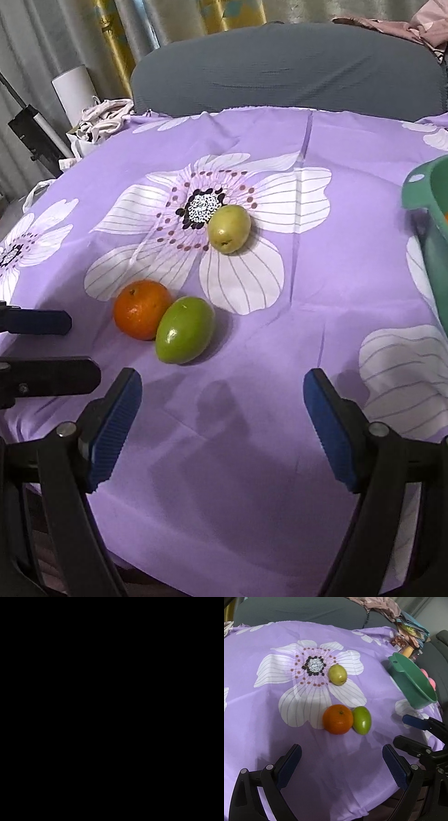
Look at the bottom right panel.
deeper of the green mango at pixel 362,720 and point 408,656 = point 408,656
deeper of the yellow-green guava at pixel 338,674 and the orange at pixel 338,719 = yellow-green guava
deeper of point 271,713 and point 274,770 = point 271,713
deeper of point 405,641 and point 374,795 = point 405,641
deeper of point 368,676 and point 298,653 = point 368,676
